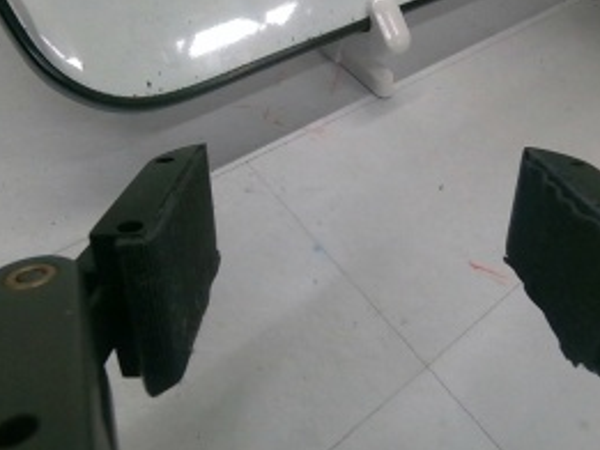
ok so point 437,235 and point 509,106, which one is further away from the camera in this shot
Point 509,106
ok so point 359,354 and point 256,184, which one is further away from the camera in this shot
Point 256,184
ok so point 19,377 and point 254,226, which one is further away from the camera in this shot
Point 254,226
